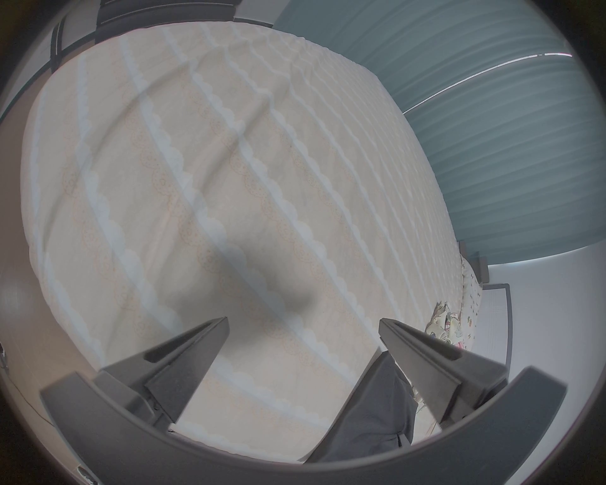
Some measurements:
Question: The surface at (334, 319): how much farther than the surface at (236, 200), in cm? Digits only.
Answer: 4.2

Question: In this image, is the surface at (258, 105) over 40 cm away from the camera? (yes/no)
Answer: No

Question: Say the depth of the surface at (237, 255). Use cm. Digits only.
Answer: 13.9

